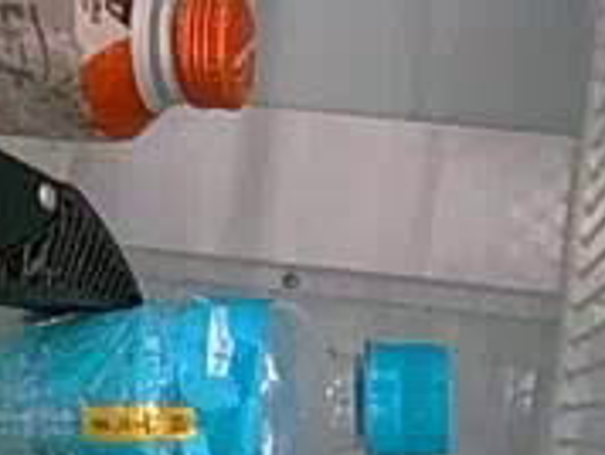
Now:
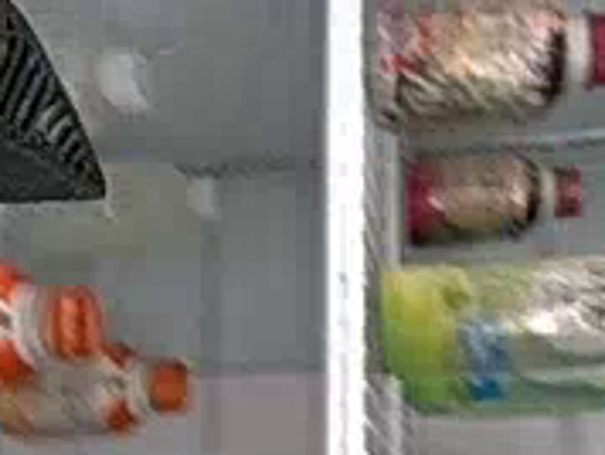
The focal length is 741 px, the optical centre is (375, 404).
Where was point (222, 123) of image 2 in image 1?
out of view
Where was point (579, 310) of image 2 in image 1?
out of view
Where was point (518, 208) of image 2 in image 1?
out of view
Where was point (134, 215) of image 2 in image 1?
out of view
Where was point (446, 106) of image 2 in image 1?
out of view
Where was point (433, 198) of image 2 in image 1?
out of view
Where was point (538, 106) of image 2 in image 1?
out of view
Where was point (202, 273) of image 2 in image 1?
out of view
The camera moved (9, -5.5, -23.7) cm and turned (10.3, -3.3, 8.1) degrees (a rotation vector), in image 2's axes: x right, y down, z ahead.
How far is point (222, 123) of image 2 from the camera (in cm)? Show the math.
Match in image 1: out of view, so can't triangulate
Depth ≈ 61.1 cm
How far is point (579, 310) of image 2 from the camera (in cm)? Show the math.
Match in image 1: out of view, so can't triangulate
Depth ≈ 33.9 cm
